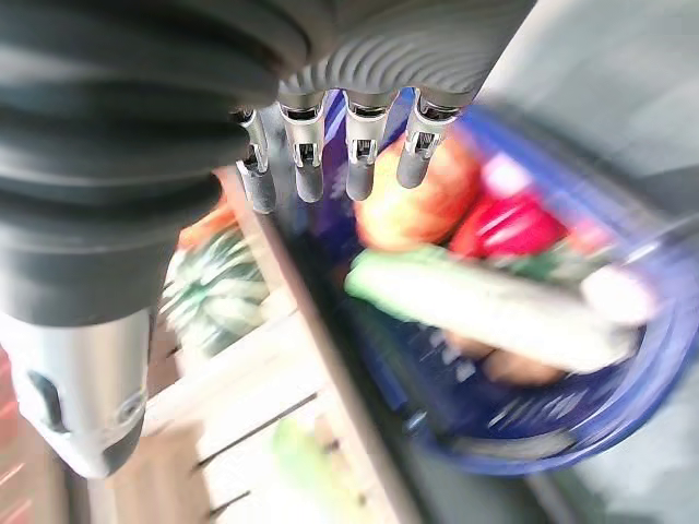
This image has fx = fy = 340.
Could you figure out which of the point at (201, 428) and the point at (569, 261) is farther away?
the point at (201, 428)

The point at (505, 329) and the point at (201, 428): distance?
about 51.7 cm

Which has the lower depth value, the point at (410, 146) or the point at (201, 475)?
the point at (410, 146)

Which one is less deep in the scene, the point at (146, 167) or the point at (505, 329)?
the point at (146, 167)

